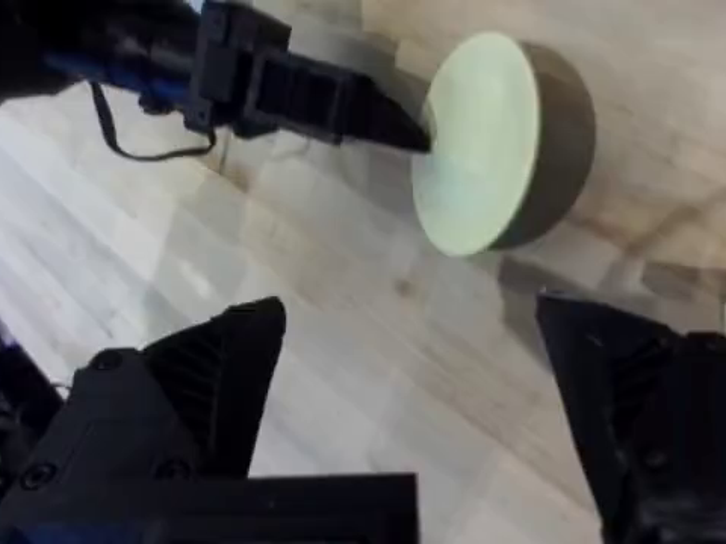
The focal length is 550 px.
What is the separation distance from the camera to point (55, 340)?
68.9 cm

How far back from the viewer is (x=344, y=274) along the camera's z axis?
392 mm

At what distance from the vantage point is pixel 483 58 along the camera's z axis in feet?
0.925

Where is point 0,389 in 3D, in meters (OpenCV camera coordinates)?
(-1.592, 0.517, 2.587)

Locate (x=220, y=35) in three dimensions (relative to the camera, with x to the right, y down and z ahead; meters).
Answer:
(-0.068, -0.114, 0.271)

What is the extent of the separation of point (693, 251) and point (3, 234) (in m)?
0.797

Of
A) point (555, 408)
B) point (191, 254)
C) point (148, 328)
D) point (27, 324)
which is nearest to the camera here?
point (555, 408)

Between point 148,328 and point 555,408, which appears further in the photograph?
point 148,328

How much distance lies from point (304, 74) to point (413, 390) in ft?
0.676

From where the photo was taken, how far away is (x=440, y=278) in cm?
34.2

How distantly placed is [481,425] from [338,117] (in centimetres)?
19.9

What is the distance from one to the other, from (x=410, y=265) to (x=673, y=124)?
17.0cm

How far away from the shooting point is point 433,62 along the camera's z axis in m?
0.329

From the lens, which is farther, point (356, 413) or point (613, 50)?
point (356, 413)

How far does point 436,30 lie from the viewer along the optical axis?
1.066 feet

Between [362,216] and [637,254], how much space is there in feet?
0.585

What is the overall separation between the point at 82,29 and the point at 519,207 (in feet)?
0.797

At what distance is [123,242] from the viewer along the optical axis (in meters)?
0.571

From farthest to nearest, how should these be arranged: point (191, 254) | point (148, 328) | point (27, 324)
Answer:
1. point (27, 324)
2. point (148, 328)
3. point (191, 254)

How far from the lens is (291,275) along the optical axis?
42.5 cm

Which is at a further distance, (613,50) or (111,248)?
(111,248)

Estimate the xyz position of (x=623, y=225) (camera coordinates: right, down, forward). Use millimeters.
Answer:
(132, -23, 270)

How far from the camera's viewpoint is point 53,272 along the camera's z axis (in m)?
0.674
